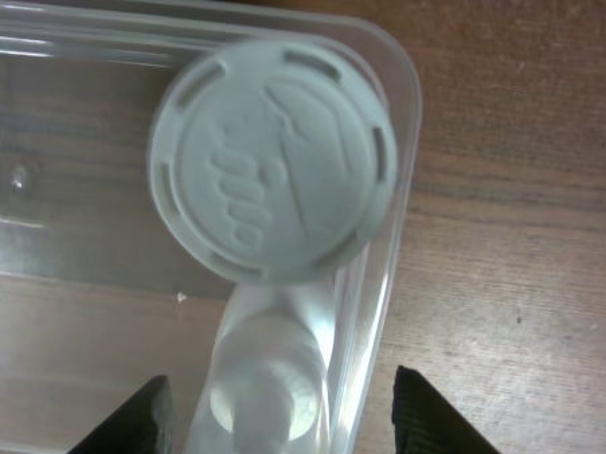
1. Is the container at 28,297 less than 0.13 m away from the gripper tips or not? True or false?
False.
